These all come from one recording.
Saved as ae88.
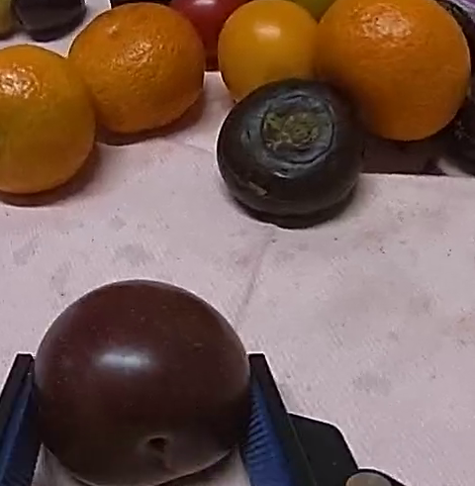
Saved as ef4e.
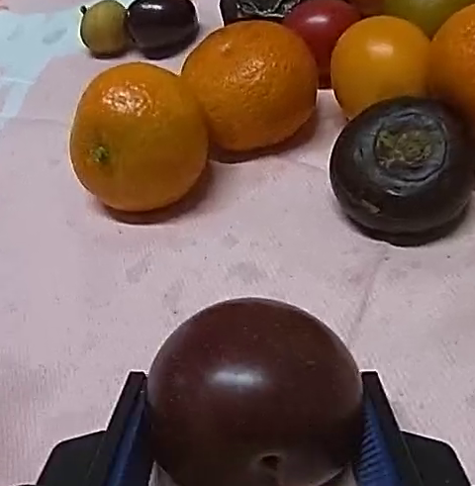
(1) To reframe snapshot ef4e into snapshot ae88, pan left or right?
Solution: right
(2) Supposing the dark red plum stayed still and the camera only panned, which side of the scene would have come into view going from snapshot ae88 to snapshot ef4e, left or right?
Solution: left
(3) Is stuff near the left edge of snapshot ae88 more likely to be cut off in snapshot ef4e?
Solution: no
